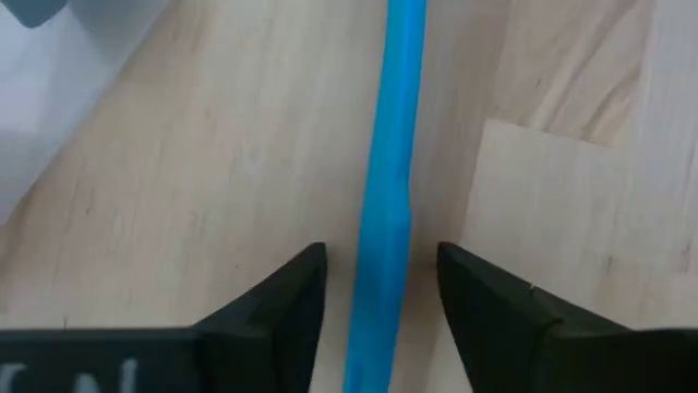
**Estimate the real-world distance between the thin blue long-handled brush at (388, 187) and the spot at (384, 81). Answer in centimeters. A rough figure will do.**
3 centimeters

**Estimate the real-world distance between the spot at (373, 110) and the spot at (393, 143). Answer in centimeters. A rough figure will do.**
2 centimeters

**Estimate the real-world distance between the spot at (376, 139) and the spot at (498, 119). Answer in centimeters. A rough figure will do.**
4 centimeters

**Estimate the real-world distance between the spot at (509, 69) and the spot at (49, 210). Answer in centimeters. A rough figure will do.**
15 centimeters

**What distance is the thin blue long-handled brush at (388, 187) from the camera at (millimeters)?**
97 millimeters

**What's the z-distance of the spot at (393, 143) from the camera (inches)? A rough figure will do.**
4 inches

